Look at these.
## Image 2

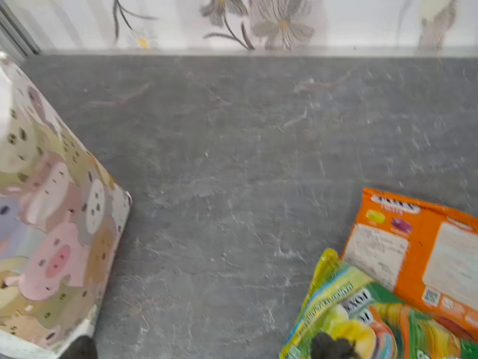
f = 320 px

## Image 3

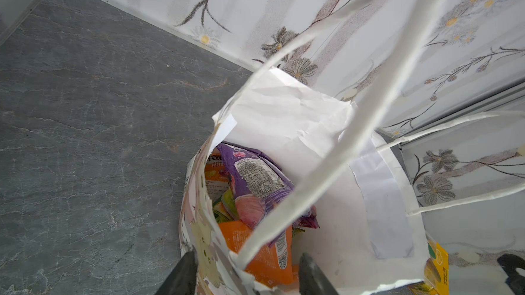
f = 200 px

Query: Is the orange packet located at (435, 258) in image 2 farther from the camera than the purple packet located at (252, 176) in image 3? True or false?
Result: True.
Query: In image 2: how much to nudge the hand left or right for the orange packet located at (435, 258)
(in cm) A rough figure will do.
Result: right: 22
